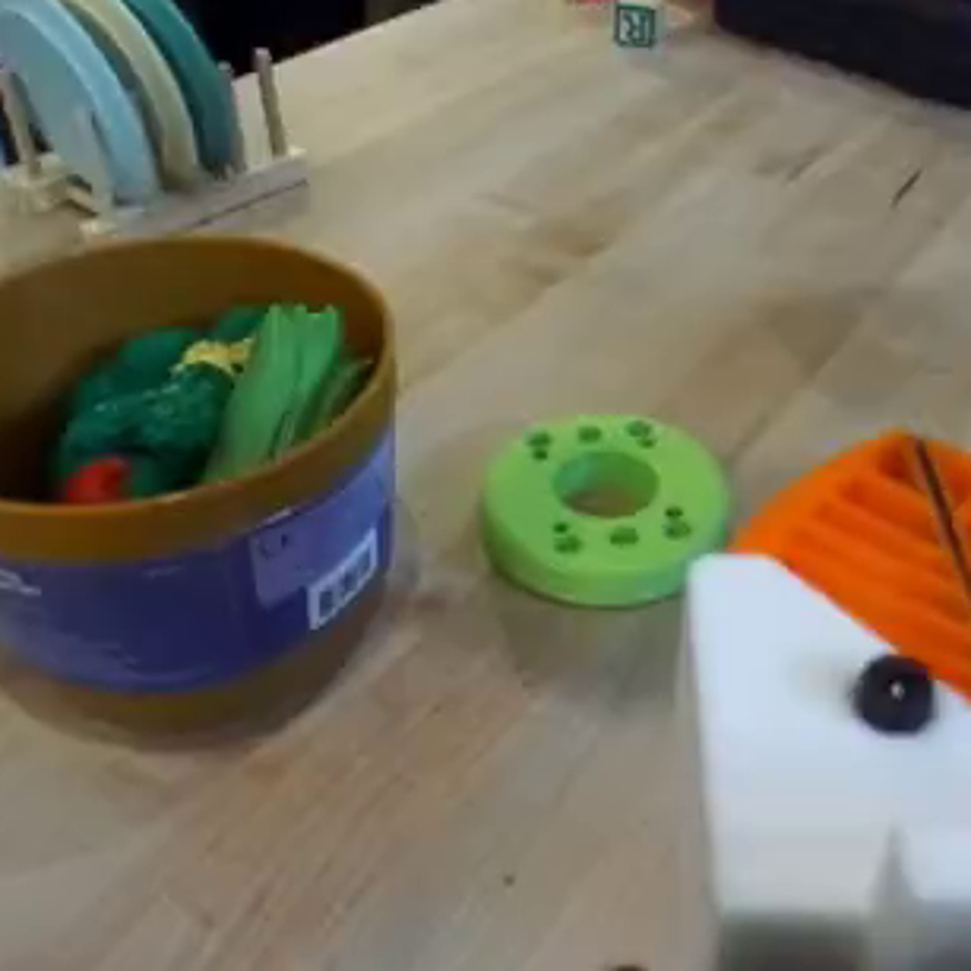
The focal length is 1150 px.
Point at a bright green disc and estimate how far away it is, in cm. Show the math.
Location: (602, 498)
Opposite edges: (482, 510), (729, 510)
Size in pixels = 729 - 482 = 247 px
Real size ≈ 8.7 cm
Depth = focal length * real size / size in pixels = 1150 * 8.7 / 247 = 40.5 cm
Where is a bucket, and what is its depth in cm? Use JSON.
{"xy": [175, 605], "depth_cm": 29.8}
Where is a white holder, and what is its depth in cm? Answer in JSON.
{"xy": [55, 185], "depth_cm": 59.7}
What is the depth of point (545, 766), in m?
0.339
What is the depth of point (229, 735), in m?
0.343
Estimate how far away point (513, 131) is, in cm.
70.8
